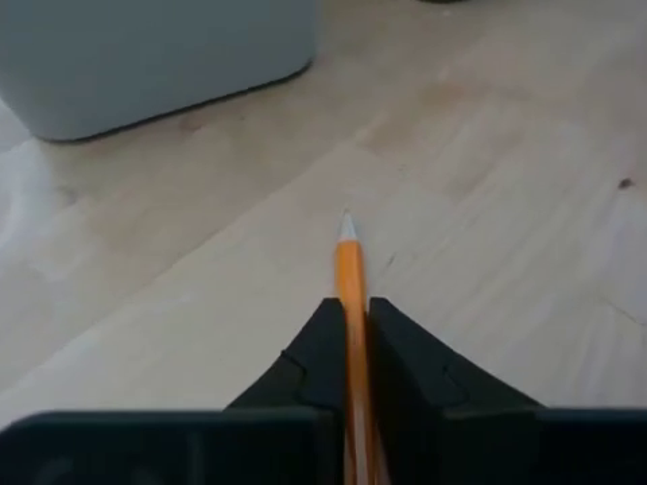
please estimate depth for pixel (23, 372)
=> 0.086 meters
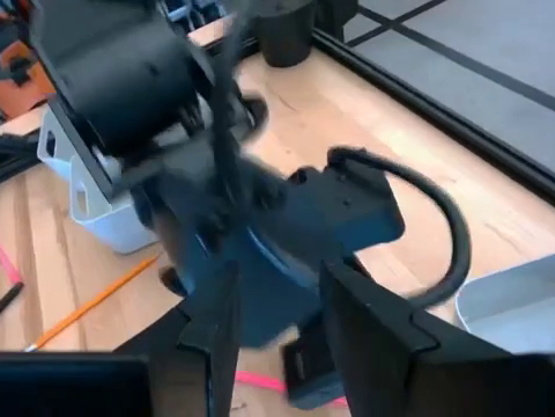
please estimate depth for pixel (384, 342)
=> 0.069 meters
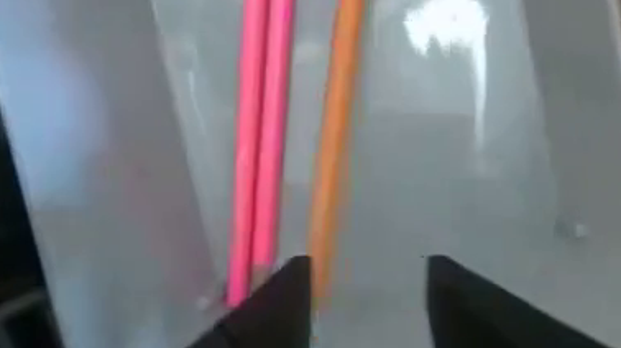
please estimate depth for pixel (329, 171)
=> 0.184 meters
